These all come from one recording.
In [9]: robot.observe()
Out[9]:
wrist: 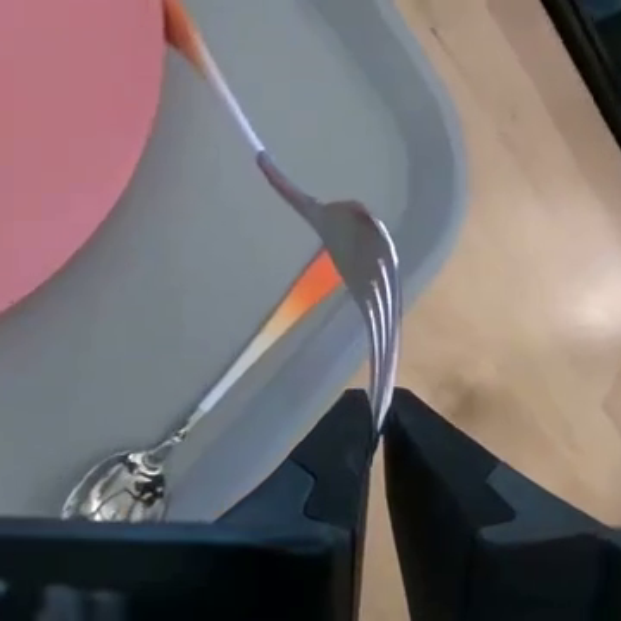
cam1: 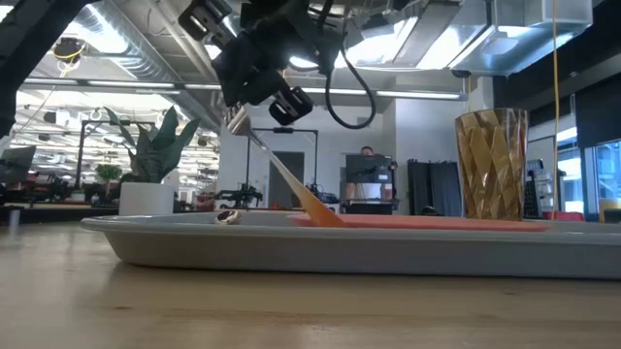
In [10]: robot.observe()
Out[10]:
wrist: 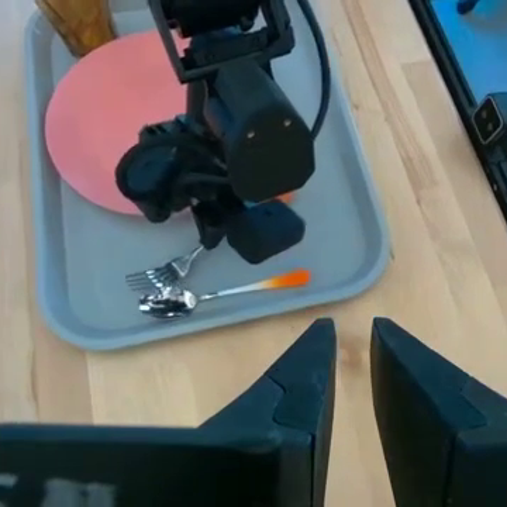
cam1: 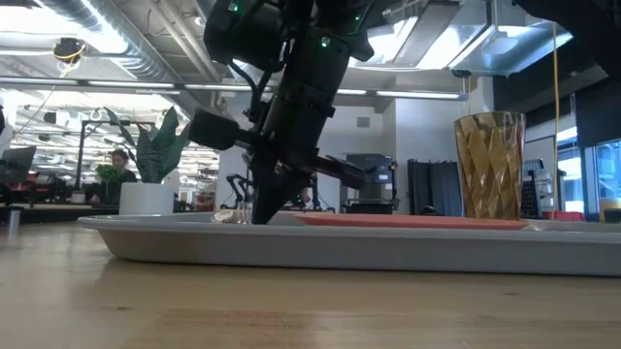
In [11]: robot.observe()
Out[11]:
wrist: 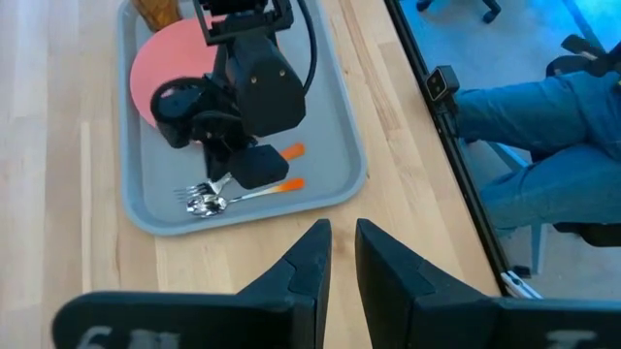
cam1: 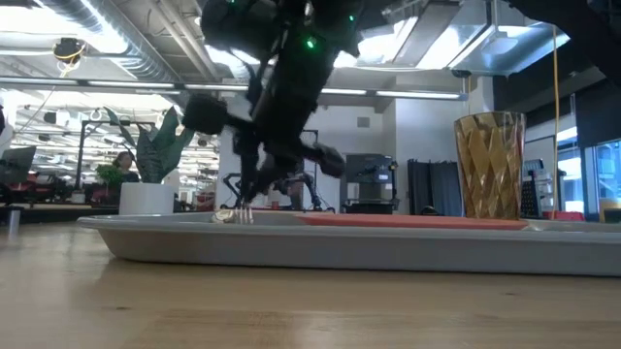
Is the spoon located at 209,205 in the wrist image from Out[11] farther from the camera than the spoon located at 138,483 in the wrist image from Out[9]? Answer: Yes.
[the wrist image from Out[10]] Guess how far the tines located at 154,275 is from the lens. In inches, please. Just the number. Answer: 18.6
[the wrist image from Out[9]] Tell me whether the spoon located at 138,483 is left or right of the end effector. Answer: left
